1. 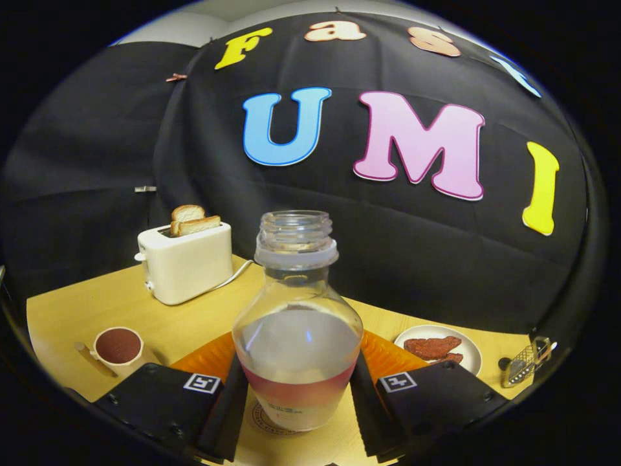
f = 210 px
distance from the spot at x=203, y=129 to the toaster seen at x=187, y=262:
67.2 cm
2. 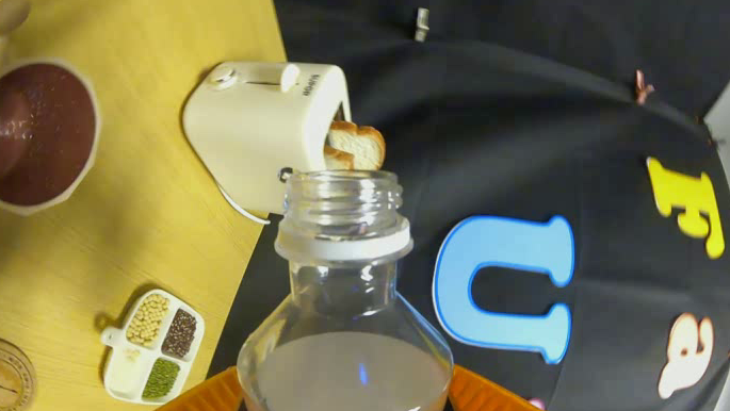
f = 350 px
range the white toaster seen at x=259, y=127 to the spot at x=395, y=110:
56.6 cm
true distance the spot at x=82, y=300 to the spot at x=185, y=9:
38.4 cm
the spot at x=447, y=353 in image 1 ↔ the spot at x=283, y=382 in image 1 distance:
36.7 cm
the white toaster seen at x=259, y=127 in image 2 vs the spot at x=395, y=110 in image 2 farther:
the spot at x=395, y=110 in image 2
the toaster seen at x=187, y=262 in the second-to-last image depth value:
37.9 cm
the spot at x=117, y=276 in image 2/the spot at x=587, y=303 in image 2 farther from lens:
the spot at x=587, y=303 in image 2
